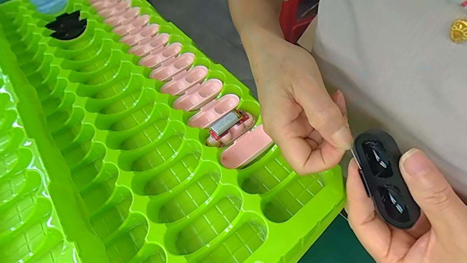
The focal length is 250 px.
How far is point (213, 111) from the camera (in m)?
0.274
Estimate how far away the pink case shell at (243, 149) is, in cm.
25.3
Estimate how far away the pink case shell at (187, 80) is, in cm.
30.4
